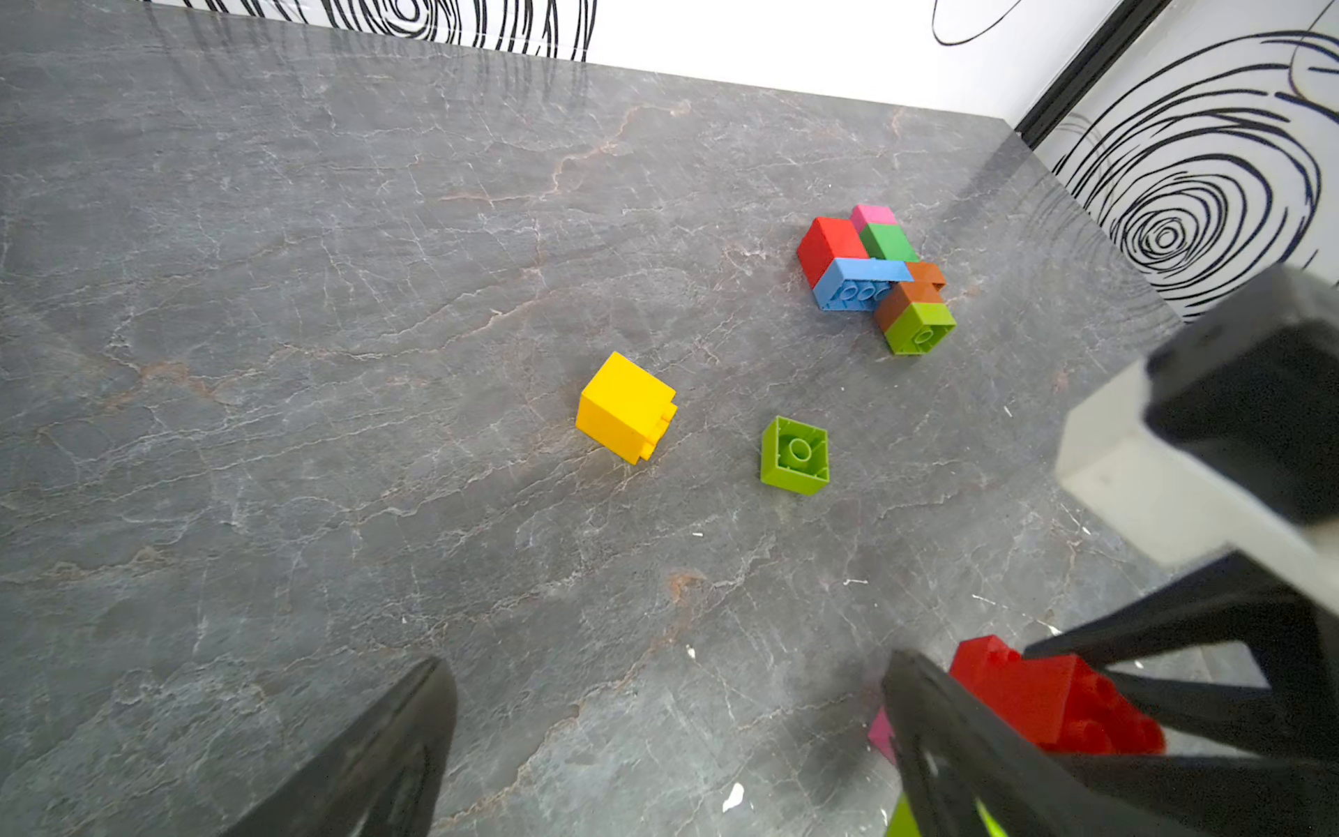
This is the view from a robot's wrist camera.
[request] I'd like to know the width of the yellow brick @ column 625, row 411.
[reply] About 0.044 m, judging by the image.
